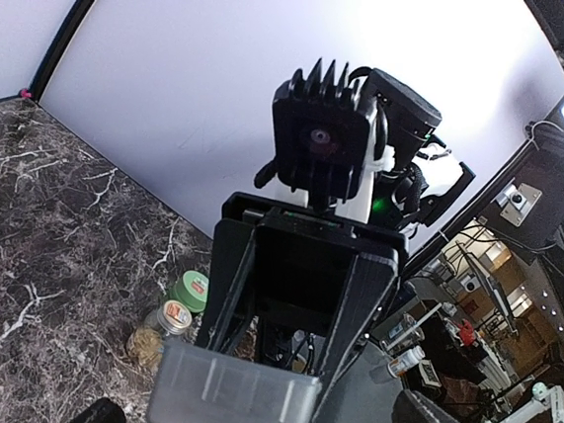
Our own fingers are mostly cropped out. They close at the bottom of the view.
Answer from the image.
Estimate how much forward motion is left before the fingertips draw even with the bottle. Report lengths in inches. Reply in plain English.
It's 10.8 inches.
What about the jar, within 22 inches of the jaw tips?
Yes.
To grab the bottle, do I steer left or right? Reply in plain English.
Looks like left.
